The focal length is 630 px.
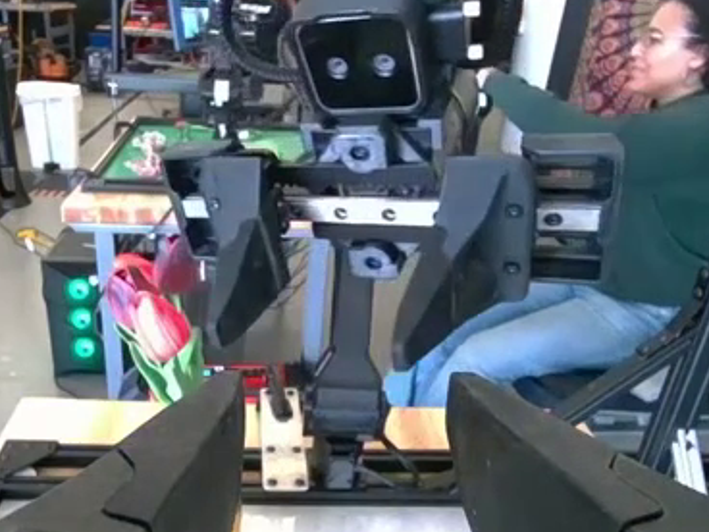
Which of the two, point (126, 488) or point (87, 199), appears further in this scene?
point (87, 199)

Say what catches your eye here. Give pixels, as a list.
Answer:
- person (650,176)

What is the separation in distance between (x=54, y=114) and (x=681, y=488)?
4.319 metres

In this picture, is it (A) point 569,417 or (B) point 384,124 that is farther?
(A) point 569,417

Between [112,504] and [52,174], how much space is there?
183.23 inches

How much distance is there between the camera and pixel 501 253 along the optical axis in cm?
22.8

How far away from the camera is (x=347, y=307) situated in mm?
606

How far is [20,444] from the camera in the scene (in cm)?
67.4

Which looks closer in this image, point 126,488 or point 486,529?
point 126,488

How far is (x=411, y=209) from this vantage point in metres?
0.250

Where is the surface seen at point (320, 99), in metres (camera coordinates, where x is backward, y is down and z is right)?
(-0.249, -0.065, -0.014)

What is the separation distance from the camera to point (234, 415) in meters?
0.088

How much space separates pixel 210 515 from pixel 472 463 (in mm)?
40

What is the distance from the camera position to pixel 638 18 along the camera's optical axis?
3.395 meters

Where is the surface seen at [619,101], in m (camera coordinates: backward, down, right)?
(-3.531, -0.880, 1.411)

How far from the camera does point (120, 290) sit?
39.2 cm

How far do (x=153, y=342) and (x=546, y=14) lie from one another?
4.507 metres

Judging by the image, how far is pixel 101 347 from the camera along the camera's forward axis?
2173 mm
